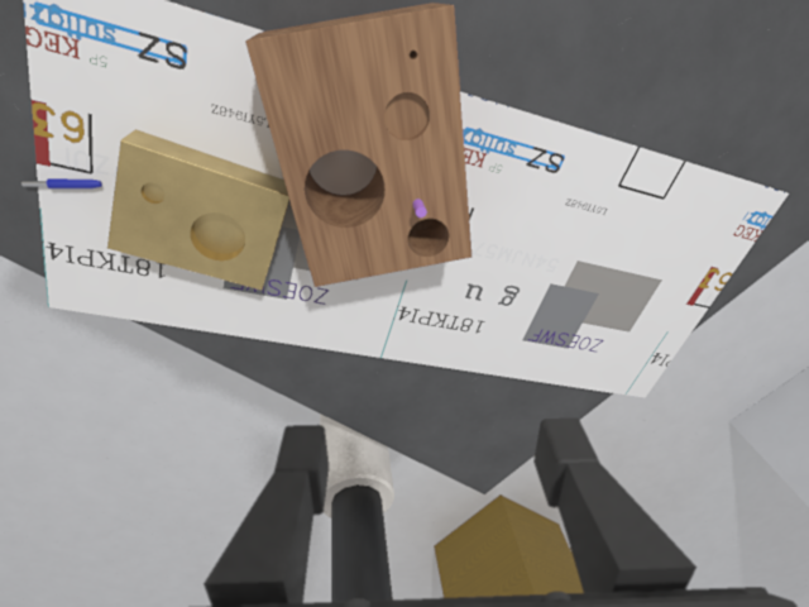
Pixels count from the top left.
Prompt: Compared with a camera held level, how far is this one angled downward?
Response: 57 deg

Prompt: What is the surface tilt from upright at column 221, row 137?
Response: 90 deg

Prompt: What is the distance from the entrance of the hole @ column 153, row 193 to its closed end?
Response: 0.2 inches

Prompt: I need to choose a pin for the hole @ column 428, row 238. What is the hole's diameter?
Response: 1.2 inches

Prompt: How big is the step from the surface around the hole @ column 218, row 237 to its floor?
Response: 0.5 inches

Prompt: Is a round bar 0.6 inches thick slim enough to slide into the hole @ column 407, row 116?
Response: yes

